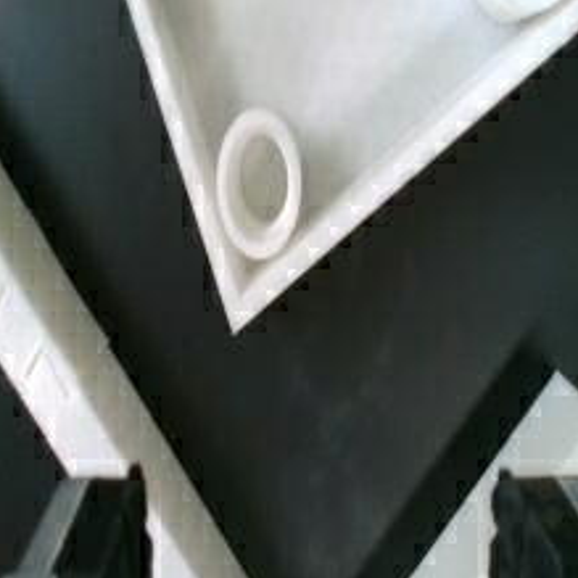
Measured in 3D, the distance from the table at (336, 391) to the spot at (407, 98) is 81 mm.
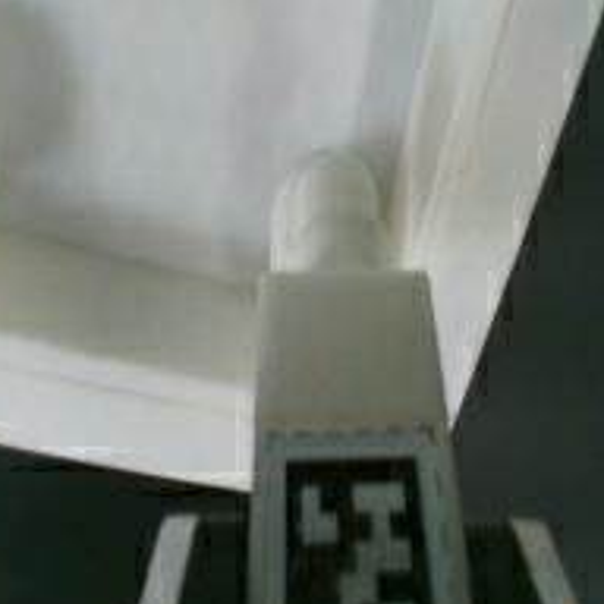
Measured in 3D, the distance from the spot at (177, 281) to the spot at (514, 228) is 101 mm.
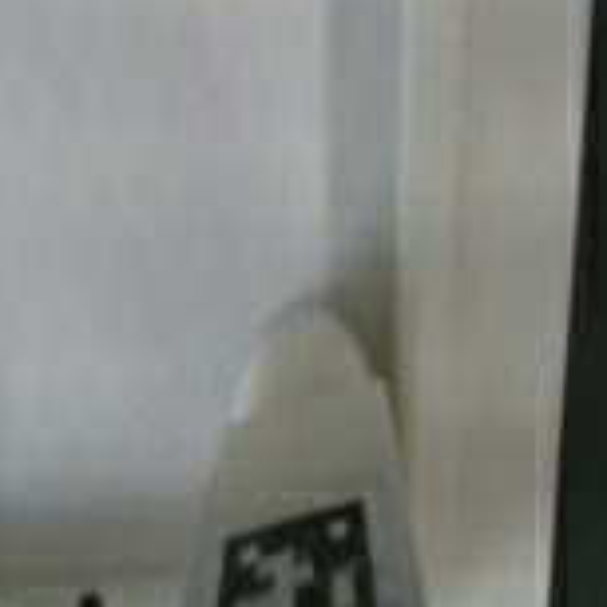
Measured in 3D, the distance from the leg at (299, 545) to the spot at (232, 101) is 64 mm.
